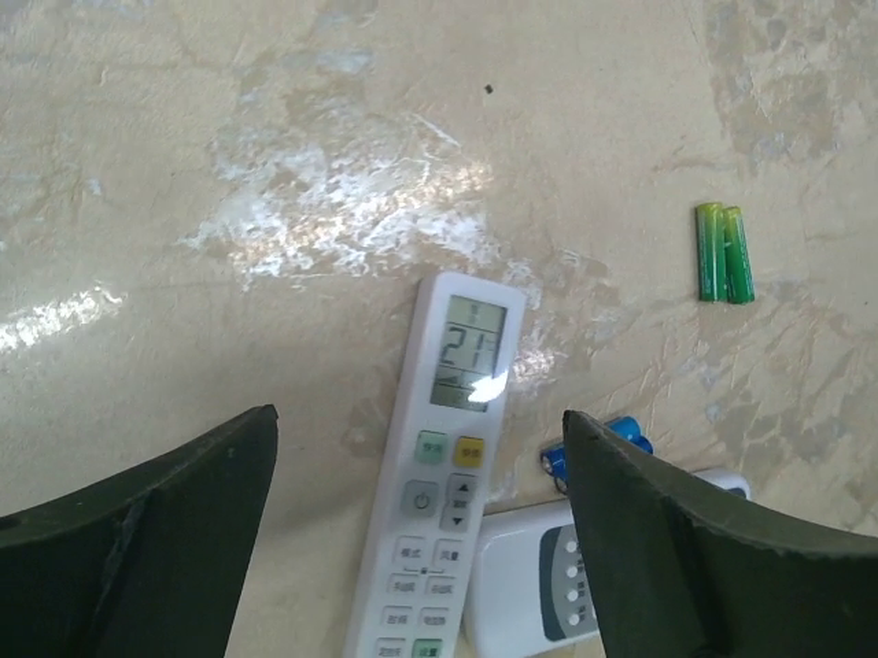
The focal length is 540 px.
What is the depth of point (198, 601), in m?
0.100
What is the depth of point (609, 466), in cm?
10.7
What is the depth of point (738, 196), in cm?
24.5
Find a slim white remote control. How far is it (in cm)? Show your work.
Pixel: (425, 524)
Opposite edges: (384, 461), (487, 483)
Apparent span = √((487 - 384)² + (483 - 461)²) = 105 px
Physical span ≈ 3.7 cm
Distance from the camera = focal length · physical span / apparent span = 540 · 3.7 / 105 = 19.0 cm
